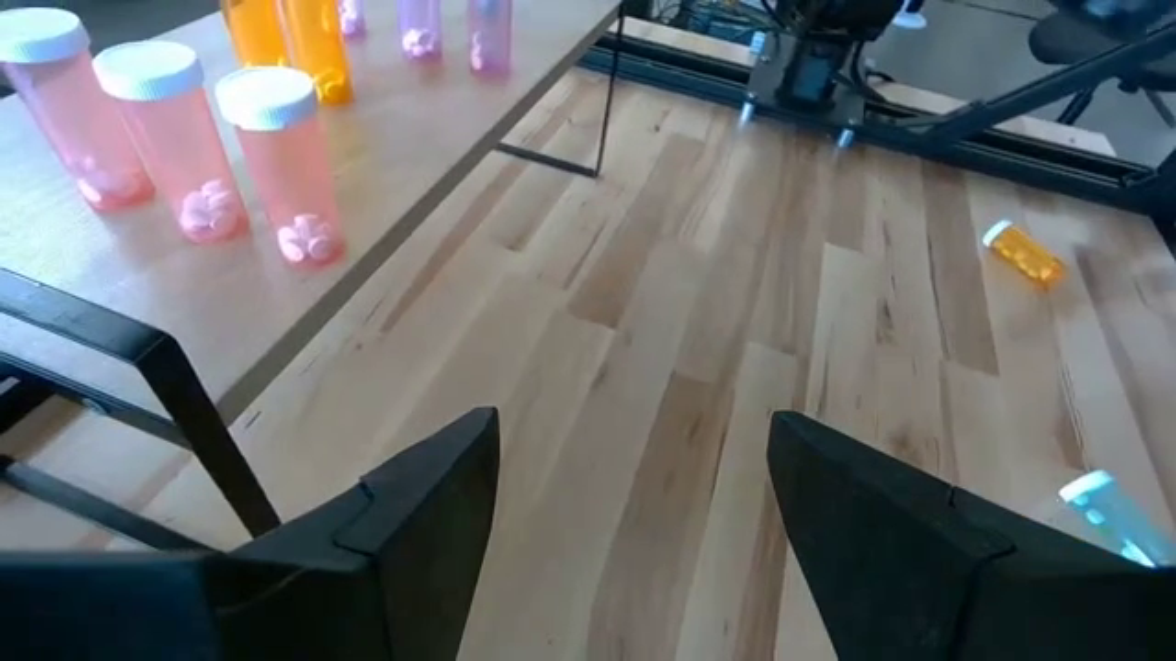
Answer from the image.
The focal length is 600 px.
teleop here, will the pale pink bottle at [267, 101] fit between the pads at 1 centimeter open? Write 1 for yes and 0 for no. 0
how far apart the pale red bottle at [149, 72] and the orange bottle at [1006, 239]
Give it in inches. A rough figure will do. Around 23 inches.
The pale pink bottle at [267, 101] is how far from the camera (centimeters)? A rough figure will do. Around 17 centimeters.
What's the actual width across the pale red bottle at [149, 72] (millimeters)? Around 24 millimeters.
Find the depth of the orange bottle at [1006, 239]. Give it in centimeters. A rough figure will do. Around 51 centimeters.
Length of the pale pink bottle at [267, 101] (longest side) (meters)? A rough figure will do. Around 0.06 meters.
